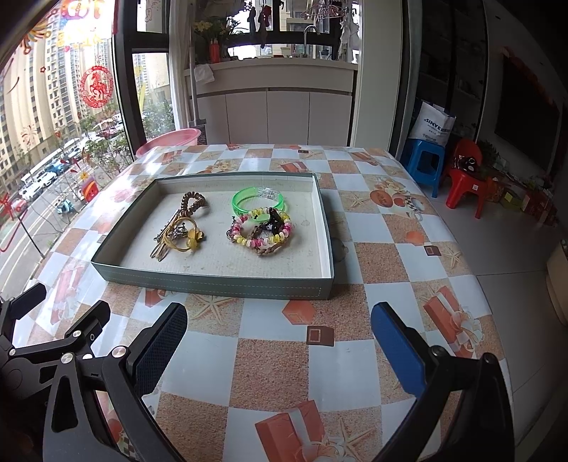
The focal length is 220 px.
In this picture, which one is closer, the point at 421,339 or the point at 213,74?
the point at 421,339

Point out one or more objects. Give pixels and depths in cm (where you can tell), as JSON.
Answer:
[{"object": "shallow grey-green box", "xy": [213, 284], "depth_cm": 20.2}, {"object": "green bangle", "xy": [257, 201]}, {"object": "pink basin", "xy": [170, 140], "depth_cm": 113.5}, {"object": "brown spiral hair tie", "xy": [194, 203]}, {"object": "yellow flower tie", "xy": [194, 236]}, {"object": "pink-yellow beaded bracelet", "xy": [261, 231]}]

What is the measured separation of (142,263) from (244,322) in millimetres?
160

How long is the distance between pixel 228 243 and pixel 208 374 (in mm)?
156

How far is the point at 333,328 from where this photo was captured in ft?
0.627

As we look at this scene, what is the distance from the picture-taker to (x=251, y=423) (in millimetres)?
128

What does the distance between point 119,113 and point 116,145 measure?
202 mm

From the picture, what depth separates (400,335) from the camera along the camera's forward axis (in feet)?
0.246

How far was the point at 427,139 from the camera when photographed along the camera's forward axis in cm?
117.8

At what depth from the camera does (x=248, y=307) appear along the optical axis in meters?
0.210

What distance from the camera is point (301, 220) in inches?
11.86

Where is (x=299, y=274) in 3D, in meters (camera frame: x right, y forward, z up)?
(0.023, 0.235, -0.035)

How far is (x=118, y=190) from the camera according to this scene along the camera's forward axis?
38.0 centimetres

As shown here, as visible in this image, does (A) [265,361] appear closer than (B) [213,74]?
Yes

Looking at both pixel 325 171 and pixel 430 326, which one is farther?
pixel 325 171

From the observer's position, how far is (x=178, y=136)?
113.3 centimetres

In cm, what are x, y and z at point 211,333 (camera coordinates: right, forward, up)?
(-6.3, 18.7, -8.5)

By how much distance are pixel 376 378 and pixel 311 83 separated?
1.526 m
